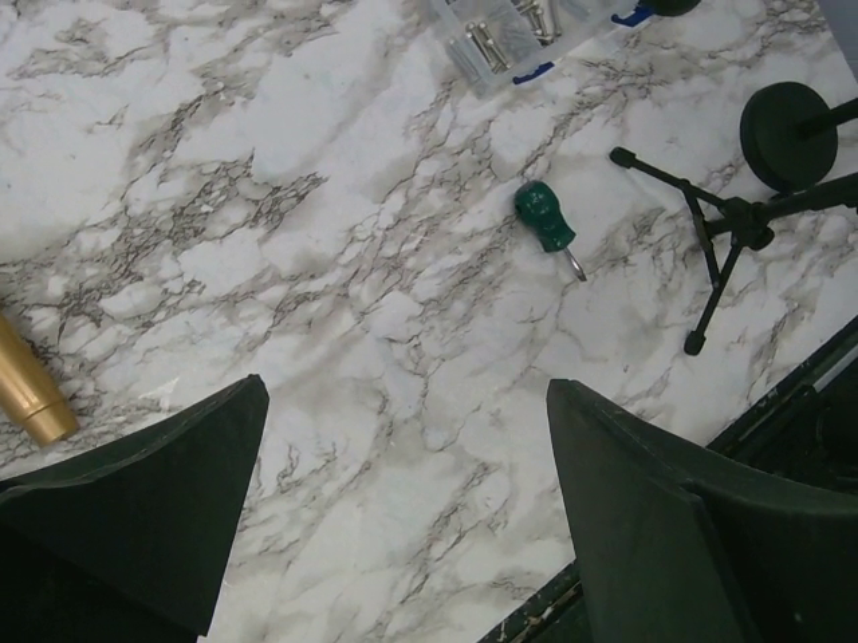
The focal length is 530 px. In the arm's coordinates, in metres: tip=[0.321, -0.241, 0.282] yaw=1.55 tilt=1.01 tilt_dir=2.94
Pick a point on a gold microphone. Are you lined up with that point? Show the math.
Gold microphone: at (34, 405)
Where the gripper would land, going straight down: (335, 389)
Offset right in the picture ≈ -0.189 m
Offset up in the picture ≈ -0.009 m
Picture right, in the arm's axes = (cos(yaw), sin(yaw)) = (cos(1.55), sin(1.55)) = (0.021, 1.000)
Picture up, in the arm's axes = (-sin(yaw), cos(yaw)) = (-1.000, 0.021)
Move = offset right × picture right + offset up × picture up = -0.189 × (0.021, 1.000) + (-0.009) × (-1.000, 0.021) = (0.005, -0.189) m
Target = tip + move = (0.321, -0.241) + (0.005, -0.189) = (0.326, -0.430) m
Distance to move = √(0.005² + (-0.189)²) = 0.189 m
Lined up (within 0.02 m)? 0.189 ≥ 0.02, so no
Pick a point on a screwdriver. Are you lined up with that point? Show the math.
Screwdriver: at (538, 204)
Where the gripper would land, going straight down: (335, 389)
Offset right in the picture ≈ 0.155 m
Offset up in the picture ≈ 0.145 m
Picture right, in the arm's axes = (cos(yaw), sin(yaw)) = (cos(1.55), sin(1.55)) = (0.021, 1.000)
Picture up, in the arm's axes = (-sin(yaw), cos(yaw)) = (-1.000, 0.021)
Move = offset right × picture right + offset up × picture up = 0.155 × (0.021, 1.000) + 0.145 × (-1.000, 0.021) = (-0.142, 0.158) m
Target = tip + move = (0.321, -0.241) + (-0.142, 0.158) = (0.179, -0.083) m
Distance to move = √((-0.142)² + 0.158²) = 0.212 m
Lined up (within 0.02 m)? 0.212 ≥ 0.02, so no
